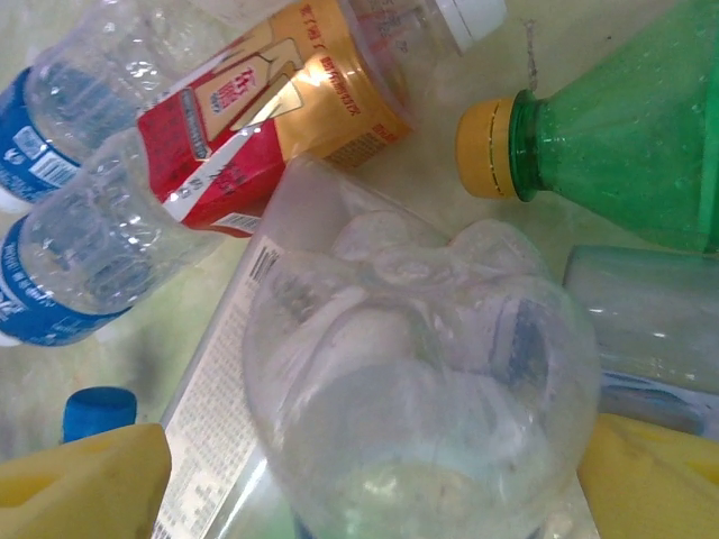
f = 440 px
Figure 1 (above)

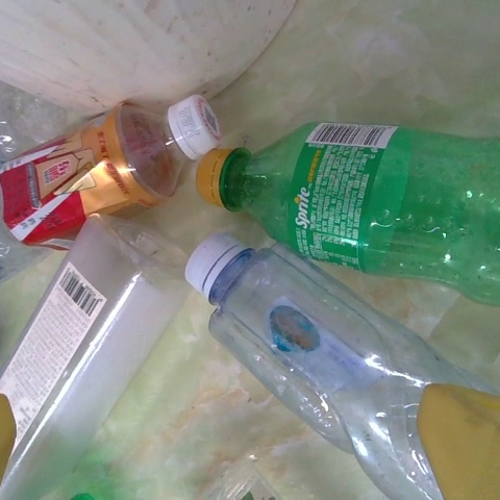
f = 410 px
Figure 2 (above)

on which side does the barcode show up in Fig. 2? right
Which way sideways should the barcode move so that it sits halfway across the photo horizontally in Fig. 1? right
